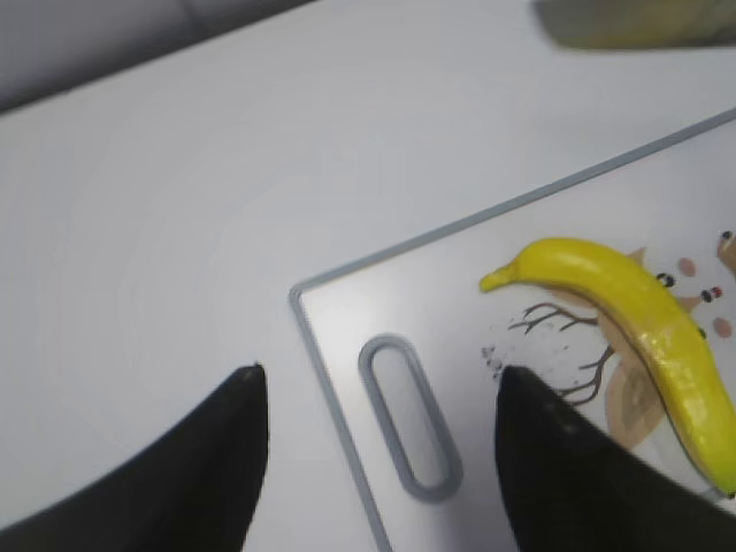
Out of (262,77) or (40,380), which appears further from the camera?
(262,77)

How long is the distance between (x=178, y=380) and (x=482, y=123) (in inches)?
11.13

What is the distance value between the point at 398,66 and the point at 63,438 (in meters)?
0.358

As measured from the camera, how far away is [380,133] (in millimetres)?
421

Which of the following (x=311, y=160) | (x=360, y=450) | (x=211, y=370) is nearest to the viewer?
(x=360, y=450)

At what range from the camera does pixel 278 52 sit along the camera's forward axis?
44.6 centimetres

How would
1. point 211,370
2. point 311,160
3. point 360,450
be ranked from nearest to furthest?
point 360,450, point 211,370, point 311,160

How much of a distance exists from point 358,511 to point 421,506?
4.1 centimetres

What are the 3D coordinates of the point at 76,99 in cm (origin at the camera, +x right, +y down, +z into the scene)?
(-23.4, -12.7, 45.3)

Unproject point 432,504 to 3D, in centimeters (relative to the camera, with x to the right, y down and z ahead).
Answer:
(3.9, 15.3, 35.4)

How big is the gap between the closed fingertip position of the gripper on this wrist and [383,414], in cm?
25.7

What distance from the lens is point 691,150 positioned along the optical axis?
0.392m

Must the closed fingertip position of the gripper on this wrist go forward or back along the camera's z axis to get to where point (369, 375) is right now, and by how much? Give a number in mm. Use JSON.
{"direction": "forward", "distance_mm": 253}

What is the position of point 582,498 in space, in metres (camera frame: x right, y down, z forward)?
(0.030, 0.034, 0.082)

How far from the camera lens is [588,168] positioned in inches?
15.53

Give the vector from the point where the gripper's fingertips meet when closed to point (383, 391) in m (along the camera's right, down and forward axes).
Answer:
(0.006, 0.055, 0.254)

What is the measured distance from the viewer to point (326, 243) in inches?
15.91

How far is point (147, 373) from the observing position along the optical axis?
394 millimetres

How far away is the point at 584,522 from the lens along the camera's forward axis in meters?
0.081

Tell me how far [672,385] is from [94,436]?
370mm

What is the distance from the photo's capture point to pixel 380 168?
41.4 cm

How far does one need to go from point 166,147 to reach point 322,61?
0.137m

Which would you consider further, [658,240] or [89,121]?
[89,121]

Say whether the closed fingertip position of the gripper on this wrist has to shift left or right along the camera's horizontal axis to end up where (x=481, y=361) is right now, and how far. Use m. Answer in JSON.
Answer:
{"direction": "right", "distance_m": 0.070}

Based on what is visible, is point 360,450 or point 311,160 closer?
point 360,450

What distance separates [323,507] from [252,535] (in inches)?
1.92

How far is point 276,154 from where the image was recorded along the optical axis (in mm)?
424
